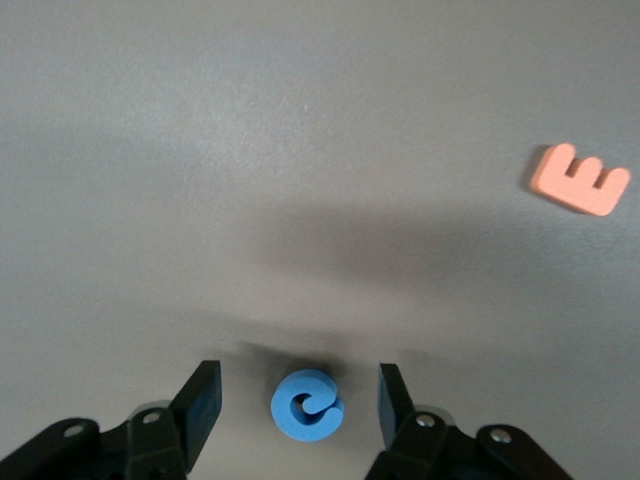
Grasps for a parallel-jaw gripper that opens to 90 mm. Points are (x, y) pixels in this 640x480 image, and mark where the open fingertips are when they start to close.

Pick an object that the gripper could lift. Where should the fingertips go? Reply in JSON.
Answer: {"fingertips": [[251, 389], [367, 414]]}

